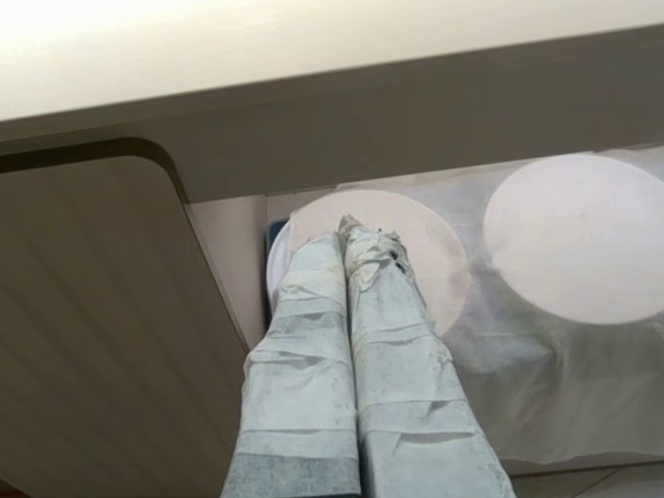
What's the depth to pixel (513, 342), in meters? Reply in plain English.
The range from the camera to pixel (513, 342) is 0.738 m.

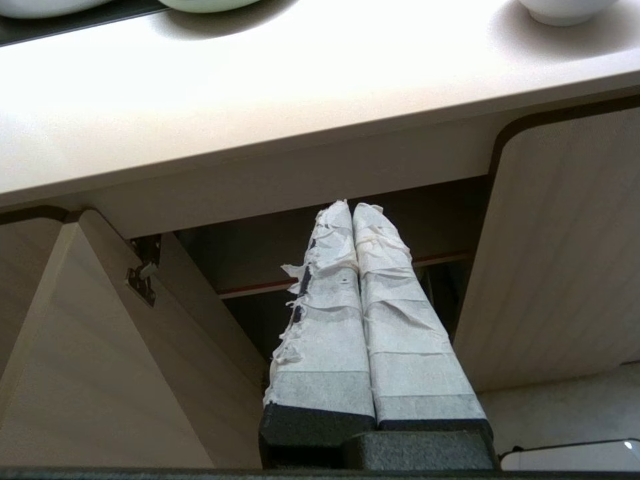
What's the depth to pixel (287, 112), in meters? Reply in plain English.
The range from the camera to pixel (287, 112) is 0.389 m.

